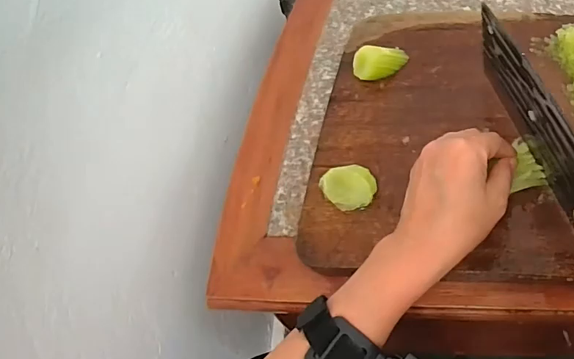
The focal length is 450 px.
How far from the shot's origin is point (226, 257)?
0.44m

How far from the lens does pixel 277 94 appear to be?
513 millimetres

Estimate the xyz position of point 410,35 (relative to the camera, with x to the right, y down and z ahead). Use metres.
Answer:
(0.115, -0.151, 0.442)

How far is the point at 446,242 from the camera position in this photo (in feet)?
0.84

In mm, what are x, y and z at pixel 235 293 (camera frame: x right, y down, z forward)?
(-51, 102, 417)

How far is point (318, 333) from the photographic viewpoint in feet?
0.84

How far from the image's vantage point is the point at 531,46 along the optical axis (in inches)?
14.64

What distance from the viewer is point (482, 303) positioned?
12.46 inches

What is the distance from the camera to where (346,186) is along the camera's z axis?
369 mm

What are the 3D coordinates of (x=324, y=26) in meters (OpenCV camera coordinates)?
(0.033, -0.189, 0.544)

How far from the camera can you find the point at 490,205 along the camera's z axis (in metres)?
0.27

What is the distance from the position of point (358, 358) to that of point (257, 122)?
31.6 centimetres

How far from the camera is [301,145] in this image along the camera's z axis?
1.522ft
